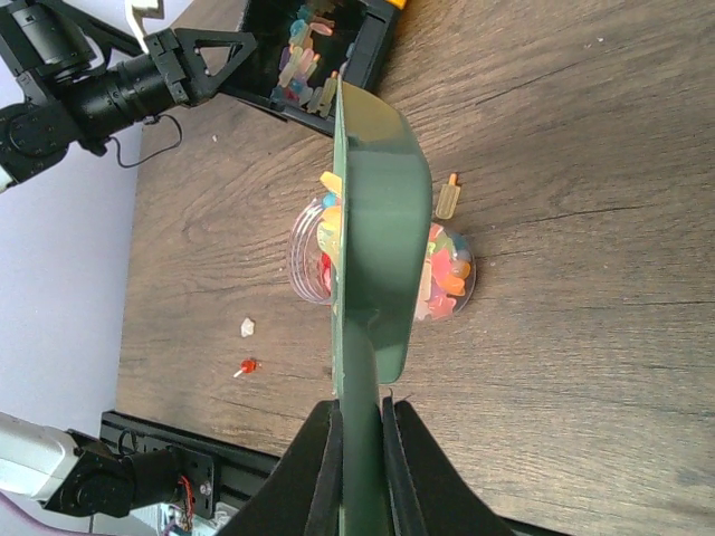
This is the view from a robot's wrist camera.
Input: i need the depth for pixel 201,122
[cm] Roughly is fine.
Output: 67 centimeters
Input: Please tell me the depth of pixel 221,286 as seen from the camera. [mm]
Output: 561 millimeters
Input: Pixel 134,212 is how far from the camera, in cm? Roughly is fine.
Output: 81 centimeters
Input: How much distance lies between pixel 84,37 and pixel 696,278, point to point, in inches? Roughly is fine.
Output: 21 inches
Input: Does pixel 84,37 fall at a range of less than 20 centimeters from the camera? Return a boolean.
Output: false
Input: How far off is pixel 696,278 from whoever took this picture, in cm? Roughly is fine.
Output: 23 centimeters
